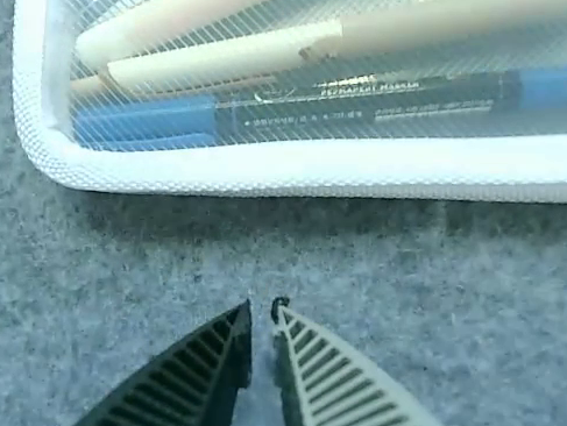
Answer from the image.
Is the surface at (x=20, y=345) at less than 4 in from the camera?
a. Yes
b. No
b. No
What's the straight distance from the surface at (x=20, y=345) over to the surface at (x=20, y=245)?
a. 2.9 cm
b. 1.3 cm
a. 2.9 cm
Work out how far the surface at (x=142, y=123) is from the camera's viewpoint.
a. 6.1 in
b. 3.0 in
a. 6.1 in
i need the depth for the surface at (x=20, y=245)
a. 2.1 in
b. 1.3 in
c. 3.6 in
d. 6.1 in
d. 6.1 in
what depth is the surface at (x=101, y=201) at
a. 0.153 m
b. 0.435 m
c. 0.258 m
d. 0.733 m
a. 0.153 m
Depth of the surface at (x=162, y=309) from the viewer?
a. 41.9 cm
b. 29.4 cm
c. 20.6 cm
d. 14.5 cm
d. 14.5 cm
